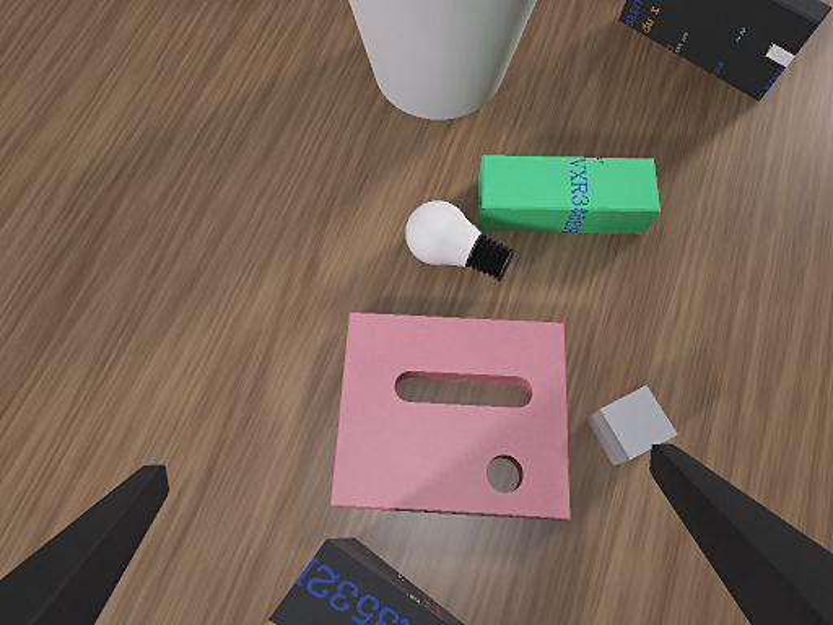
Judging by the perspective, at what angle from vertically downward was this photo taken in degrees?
20°.

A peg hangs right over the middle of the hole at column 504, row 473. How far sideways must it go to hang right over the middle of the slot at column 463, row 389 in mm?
31 millimetres.

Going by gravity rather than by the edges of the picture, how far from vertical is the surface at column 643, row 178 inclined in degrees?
90°.

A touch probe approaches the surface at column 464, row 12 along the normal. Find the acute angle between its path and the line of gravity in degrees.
80°.

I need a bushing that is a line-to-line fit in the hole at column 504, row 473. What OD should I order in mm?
12 millimetres.

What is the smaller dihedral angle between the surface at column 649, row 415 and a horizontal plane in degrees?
0°.

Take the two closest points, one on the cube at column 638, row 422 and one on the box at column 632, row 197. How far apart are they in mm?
66 millimetres.

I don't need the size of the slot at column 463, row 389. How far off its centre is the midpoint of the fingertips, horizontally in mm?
37 millimetres.

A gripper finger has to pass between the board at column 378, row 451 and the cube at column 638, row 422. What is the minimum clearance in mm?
9 millimetres.

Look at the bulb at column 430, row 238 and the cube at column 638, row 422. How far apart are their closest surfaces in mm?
58 millimetres.

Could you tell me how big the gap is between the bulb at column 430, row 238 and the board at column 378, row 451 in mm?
15 millimetres.

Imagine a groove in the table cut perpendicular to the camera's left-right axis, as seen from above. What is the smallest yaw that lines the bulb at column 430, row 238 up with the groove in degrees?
61°.

